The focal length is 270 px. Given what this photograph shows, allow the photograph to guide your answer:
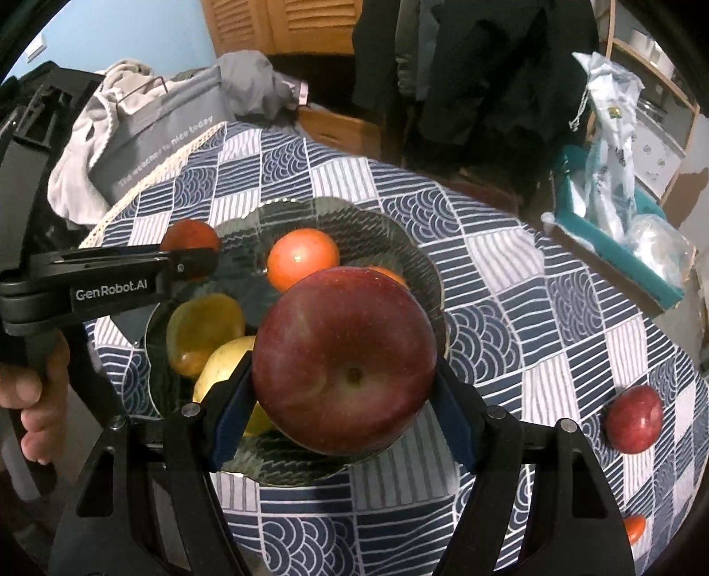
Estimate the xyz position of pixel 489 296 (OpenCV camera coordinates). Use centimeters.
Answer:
(12.9, 0.9, 21.6)

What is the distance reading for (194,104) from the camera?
0.39m

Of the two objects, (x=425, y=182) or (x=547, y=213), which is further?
(x=547, y=213)

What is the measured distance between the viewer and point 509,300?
8.07 inches

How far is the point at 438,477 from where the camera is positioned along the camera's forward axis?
14.2cm

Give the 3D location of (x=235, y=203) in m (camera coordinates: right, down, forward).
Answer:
(-0.144, -0.112, 0.336)

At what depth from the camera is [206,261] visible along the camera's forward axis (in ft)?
0.51

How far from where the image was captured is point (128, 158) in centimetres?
34.8

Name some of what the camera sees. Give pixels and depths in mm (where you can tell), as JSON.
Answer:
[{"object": "small orange fruit", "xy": [635, 527]}, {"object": "large red apple", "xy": [346, 358], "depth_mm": 91}, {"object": "small red apple", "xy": [633, 418]}]

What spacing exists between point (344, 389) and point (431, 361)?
3.5 cm

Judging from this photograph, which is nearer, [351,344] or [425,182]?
[351,344]

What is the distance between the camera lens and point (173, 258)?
0.425 feet

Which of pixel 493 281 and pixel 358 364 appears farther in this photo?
pixel 493 281

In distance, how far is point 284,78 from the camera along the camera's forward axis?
704 mm

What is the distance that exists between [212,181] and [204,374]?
317mm

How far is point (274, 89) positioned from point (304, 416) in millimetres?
810

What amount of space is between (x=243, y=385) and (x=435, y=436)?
13.8cm

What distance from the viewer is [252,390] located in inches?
3.96
